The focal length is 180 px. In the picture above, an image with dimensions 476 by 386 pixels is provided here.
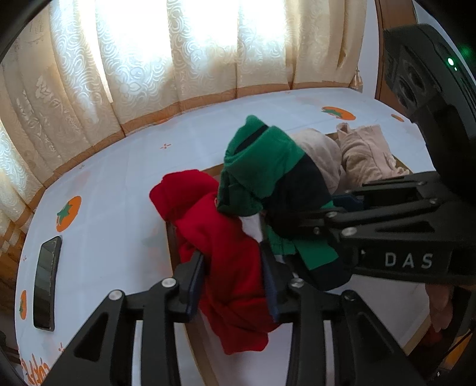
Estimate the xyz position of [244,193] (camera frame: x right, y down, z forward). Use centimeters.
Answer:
(0.6, -0.6, 10.8)

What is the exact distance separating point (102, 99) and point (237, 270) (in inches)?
18.81

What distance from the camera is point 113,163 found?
1.056 feet

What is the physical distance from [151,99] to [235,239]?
1.431ft

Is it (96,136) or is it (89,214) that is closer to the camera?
(89,214)

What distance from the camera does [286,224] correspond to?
0.359 feet

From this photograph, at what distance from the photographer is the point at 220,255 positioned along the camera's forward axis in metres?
0.101

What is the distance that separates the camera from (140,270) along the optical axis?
0.536 ft

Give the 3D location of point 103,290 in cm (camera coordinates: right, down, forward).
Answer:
(-14.5, 9.8, 14.8)

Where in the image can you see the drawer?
(172, 246)

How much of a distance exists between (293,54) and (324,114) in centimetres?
25.1

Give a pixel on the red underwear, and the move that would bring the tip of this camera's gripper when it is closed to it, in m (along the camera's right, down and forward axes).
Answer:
(226, 252), offset (-0.004, -0.006, -0.028)

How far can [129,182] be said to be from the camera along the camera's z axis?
0.264m

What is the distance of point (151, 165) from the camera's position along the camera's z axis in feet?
0.941

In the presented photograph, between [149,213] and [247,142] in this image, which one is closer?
[247,142]

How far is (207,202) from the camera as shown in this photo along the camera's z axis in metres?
0.126

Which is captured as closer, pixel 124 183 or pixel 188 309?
pixel 188 309

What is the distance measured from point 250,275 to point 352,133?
195 mm

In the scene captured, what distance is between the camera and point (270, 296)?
78mm
